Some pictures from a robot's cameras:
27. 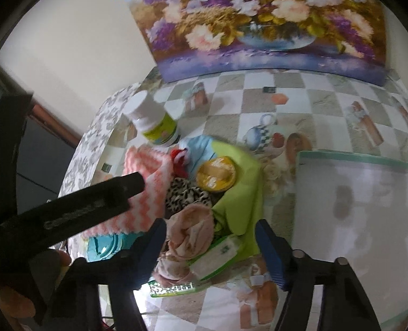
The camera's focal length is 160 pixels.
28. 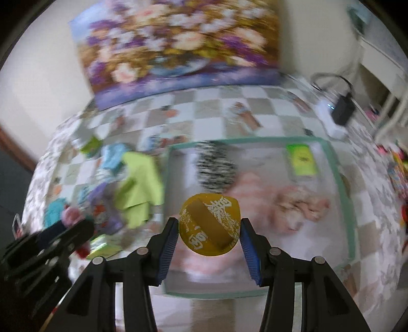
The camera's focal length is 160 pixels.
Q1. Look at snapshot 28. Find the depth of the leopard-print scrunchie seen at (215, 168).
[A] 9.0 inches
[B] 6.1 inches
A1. A

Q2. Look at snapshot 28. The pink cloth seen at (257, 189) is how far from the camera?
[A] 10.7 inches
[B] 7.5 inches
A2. B

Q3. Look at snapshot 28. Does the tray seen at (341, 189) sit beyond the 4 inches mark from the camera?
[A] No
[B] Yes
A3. B

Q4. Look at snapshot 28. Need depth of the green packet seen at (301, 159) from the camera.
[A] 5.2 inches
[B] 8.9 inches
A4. B

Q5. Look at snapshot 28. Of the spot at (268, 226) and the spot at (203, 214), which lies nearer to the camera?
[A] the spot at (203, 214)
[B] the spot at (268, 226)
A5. A

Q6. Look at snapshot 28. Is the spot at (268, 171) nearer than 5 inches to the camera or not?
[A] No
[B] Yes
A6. A

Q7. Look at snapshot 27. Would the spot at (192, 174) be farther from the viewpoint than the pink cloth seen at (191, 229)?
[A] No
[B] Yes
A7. B

